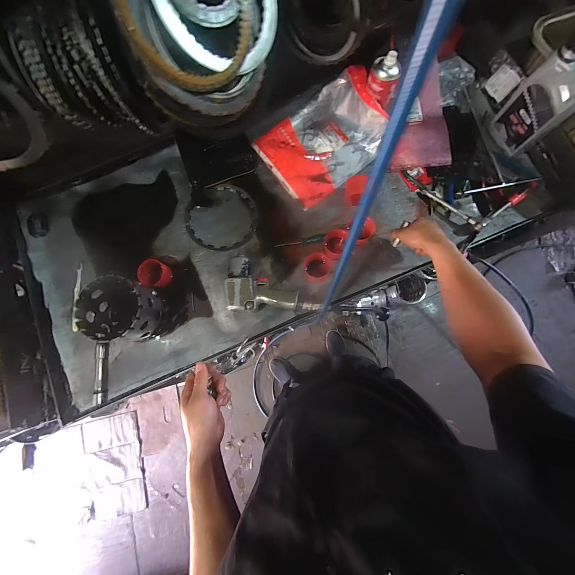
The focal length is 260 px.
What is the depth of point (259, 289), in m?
0.604
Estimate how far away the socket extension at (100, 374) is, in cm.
65.3
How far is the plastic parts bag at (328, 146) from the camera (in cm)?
69.7
